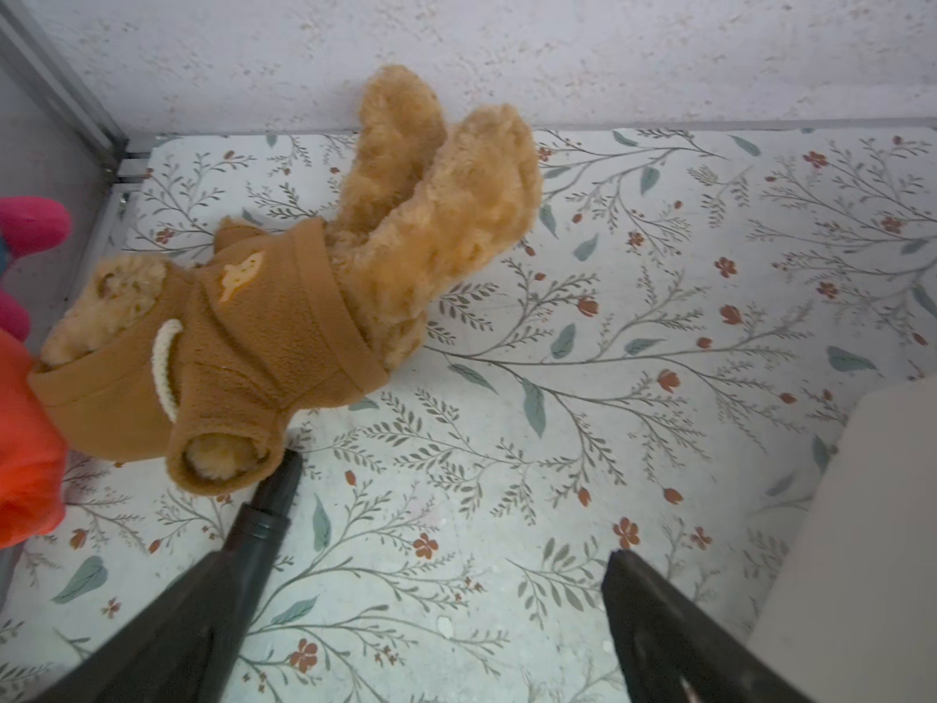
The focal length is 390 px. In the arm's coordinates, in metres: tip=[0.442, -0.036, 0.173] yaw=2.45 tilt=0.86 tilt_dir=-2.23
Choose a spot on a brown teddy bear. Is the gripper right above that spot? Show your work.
Brown teddy bear: pixel (260, 316)
Where the gripper would land: (449, 540)
Offset right in the picture ≈ -0.094 m
Offset up in the picture ≈ 0.103 m
Picture right, in the arm's axes = (cos(yaw), sin(yaw)) = (cos(2.45), sin(2.45)) = (-0.770, 0.638)
Picture up, in the arm's axes = (-sin(yaw), cos(yaw)) = (-0.638, -0.770)
Move = offset right · picture right + offset up · picture up = -0.094 · (-0.770, 0.638) + 0.103 · (-0.638, -0.770) = (0.007, -0.139) m
Target = tip + move = (0.442, -0.036) + (0.007, -0.139) = (0.449, -0.175) m
Length of the move = √(0.007² + (-0.139)²) = 0.139 m
Lined up (within 0.02 m)? 0.139 ≥ 0.02, so no
